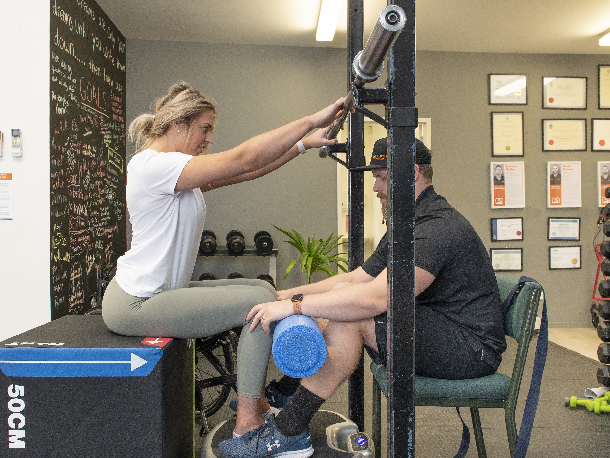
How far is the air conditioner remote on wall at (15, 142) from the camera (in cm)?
311.1
